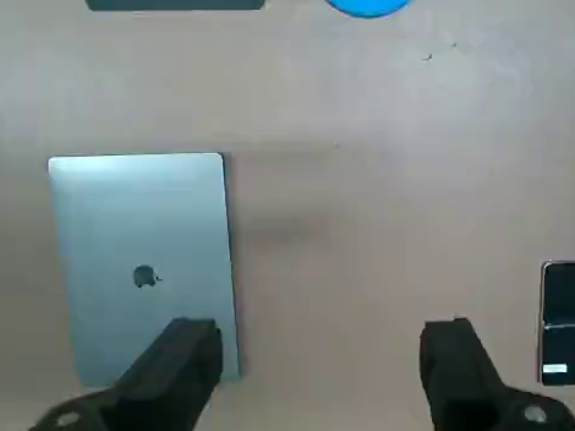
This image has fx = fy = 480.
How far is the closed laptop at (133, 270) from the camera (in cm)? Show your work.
Real size ≈ 21.7 cm
Opposite edges: (65, 276), (233, 262)
Size in pixels = √((233 − 65)² + (276 − 262)²) = 169 px
Depth = focal length × real size ÷ size in pixels = 480 × 21.7 ÷ 169 = 61.6 cm
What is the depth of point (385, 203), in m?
0.59
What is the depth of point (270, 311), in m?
0.61
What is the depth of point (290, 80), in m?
0.56
